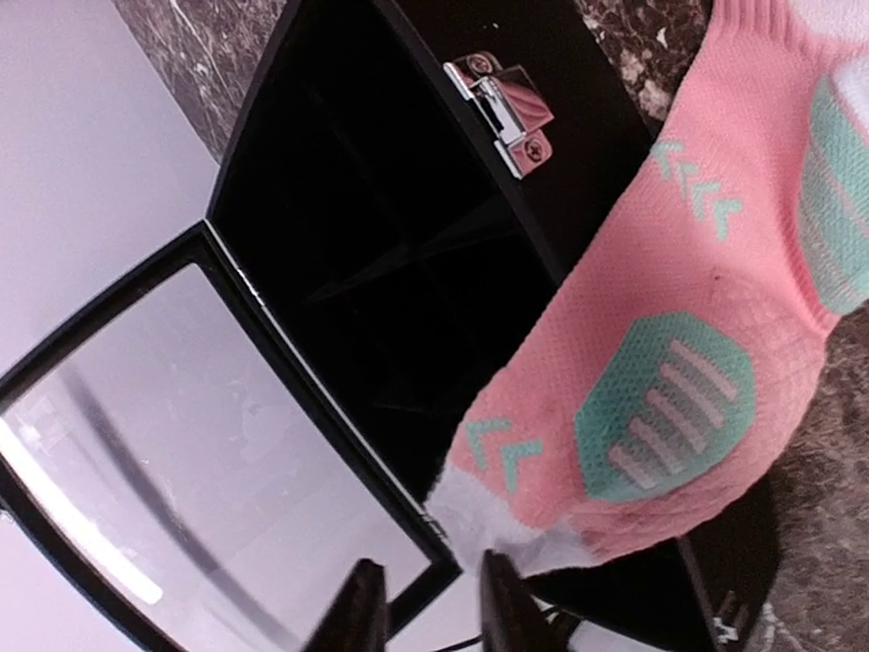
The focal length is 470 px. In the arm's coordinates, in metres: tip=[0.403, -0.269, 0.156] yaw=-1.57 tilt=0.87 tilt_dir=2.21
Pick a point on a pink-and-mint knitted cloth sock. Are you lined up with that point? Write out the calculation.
Pink-and-mint knitted cloth sock: at (656, 390)
Spot straight below the gripper: (487, 518)
Offset right in the image ≈ 0.014 m
Offset up in the image ≈ 0.025 m
Image right, in the arm's axes = (cos(yaw), sin(yaw)) = (cos(-1.57), sin(-1.57)) = (0.001, -1.000)
Image up, in the arm's axes = (-sin(yaw), cos(yaw)) = (1.000, 0.001)
Move = offset right × image right + offset up × image up = 0.014 × (0.001, -1.000) + 0.025 × (1.000, 0.001) = (0.025, -0.014) m
Goal = tip + move = (0.403, -0.269) + (0.025, -0.014) = (0.428, -0.283) m
Length of the move = √(0.025² + (-0.014)²) = 0.029 m
Lined up (within 0.02 m)? 0.029 ≥ 0.02, so no
